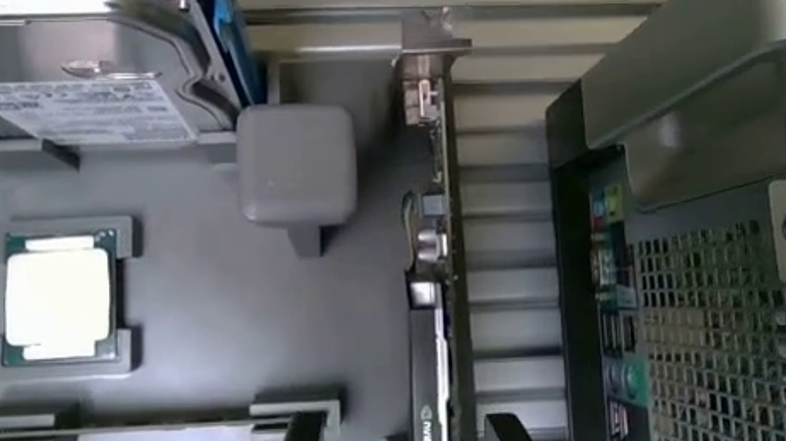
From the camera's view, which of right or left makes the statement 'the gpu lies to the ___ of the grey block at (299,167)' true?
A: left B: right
B
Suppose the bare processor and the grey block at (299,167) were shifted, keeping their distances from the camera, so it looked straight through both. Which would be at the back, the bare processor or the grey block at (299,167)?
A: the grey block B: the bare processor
B
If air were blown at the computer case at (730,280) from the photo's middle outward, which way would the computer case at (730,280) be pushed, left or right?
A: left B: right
B
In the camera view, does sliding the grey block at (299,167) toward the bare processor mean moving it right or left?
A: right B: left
B
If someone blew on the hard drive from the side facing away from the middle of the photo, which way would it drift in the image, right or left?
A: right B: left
A
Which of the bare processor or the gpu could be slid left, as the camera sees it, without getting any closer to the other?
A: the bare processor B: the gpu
A
